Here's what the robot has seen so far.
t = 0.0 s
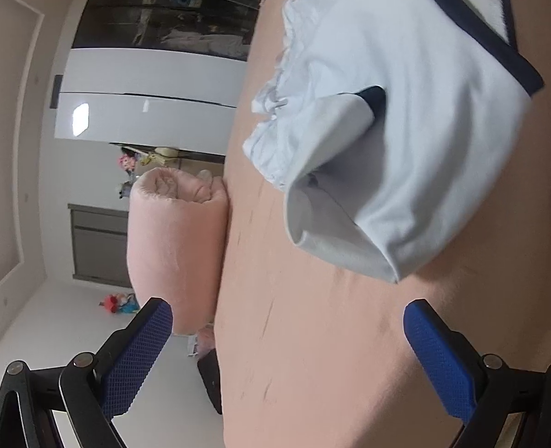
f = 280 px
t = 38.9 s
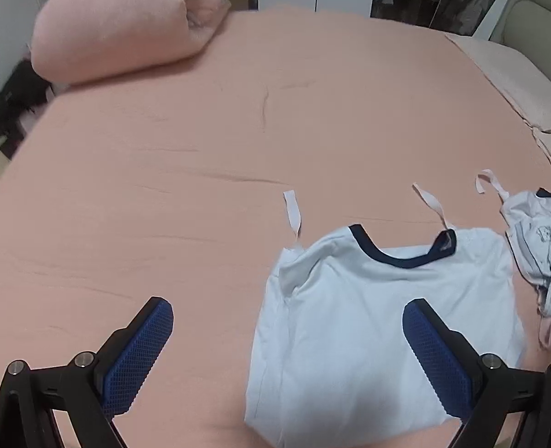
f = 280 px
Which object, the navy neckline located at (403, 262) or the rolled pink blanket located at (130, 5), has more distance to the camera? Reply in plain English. The rolled pink blanket is farther.
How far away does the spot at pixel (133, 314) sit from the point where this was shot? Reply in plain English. That's 31.7 cm.
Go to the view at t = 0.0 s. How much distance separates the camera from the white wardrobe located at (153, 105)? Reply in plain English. The camera is 186.2 cm from the white wardrobe located at (153, 105).
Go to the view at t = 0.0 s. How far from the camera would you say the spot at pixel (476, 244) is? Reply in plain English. About 10.2 cm from the camera.
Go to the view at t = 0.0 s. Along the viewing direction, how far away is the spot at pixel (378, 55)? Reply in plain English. Somewhere near 13.8 cm.
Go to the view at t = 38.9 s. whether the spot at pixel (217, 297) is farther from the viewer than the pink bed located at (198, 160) No
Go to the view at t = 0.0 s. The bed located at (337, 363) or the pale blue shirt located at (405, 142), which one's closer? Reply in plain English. The pale blue shirt.
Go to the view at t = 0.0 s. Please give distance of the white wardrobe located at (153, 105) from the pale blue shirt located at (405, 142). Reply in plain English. About 218.4 cm apart.
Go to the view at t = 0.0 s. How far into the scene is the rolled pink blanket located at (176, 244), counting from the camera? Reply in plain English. Roughly 88.3 cm.
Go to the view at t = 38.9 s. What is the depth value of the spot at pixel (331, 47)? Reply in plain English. Approximately 71.4 cm.
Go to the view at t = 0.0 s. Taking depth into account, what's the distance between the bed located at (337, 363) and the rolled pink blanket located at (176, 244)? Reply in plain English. I'd say 79.0 cm.
